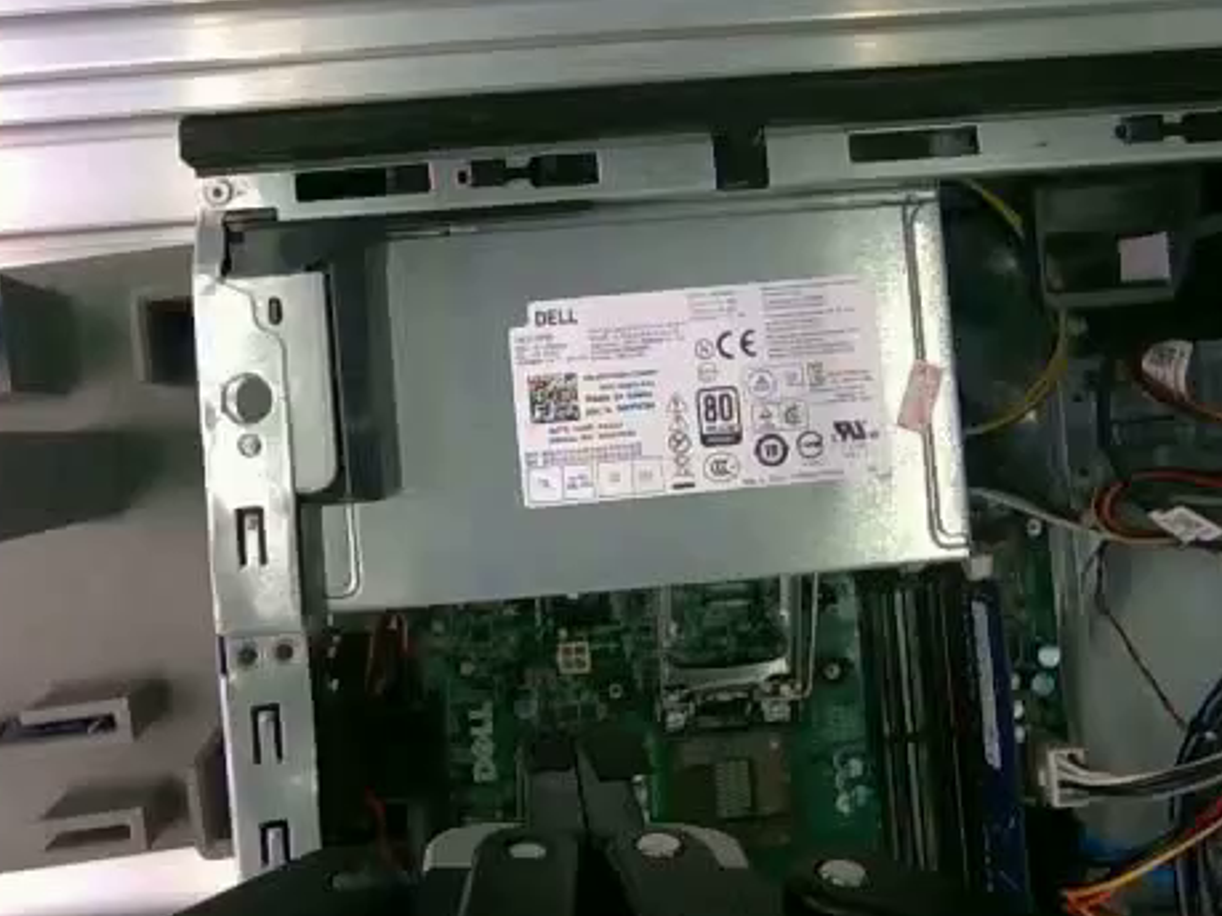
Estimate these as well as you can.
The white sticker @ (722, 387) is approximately 4.2cm in width.
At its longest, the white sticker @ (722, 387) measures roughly 7.7cm.
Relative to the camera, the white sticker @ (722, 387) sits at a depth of 22.1cm.
